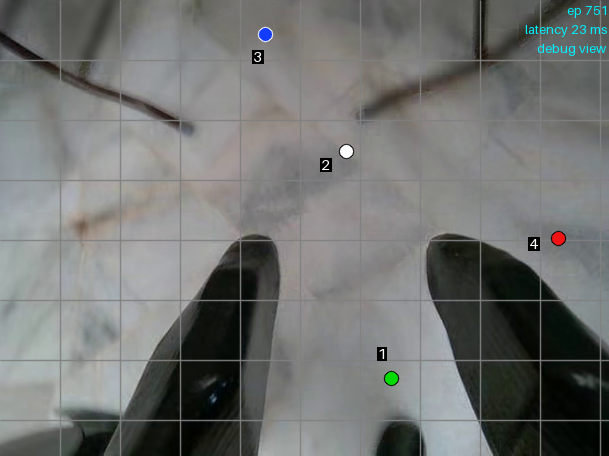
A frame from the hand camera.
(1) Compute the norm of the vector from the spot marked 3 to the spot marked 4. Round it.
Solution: 74cm
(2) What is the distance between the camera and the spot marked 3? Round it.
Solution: 90cm
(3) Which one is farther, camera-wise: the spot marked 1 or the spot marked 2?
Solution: the spot marked 2
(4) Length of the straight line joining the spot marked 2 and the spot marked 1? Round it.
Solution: 43cm
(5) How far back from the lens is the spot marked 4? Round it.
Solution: 65cm
